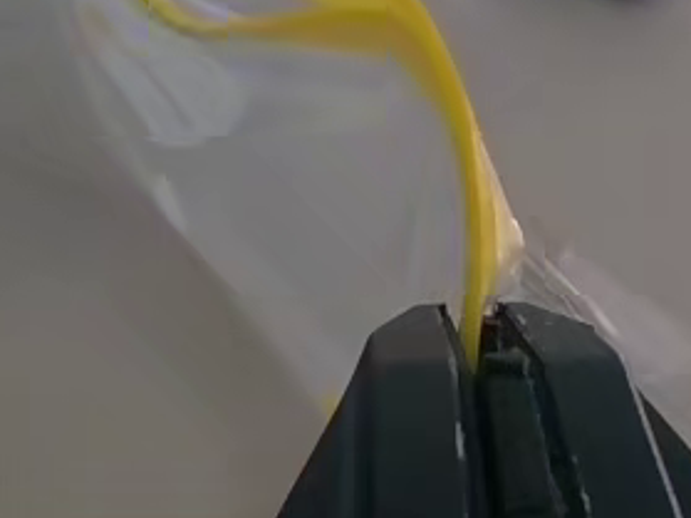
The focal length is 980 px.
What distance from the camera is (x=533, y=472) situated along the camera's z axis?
6.8 cm

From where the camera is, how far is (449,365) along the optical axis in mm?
77

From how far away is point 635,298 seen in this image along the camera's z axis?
33.2 cm

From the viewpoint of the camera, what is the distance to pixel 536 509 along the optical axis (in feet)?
0.215

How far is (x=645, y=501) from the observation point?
64 mm

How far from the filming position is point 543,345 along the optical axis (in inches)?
3.10

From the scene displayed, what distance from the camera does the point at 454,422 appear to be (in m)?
0.070

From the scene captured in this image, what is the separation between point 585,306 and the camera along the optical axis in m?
0.317
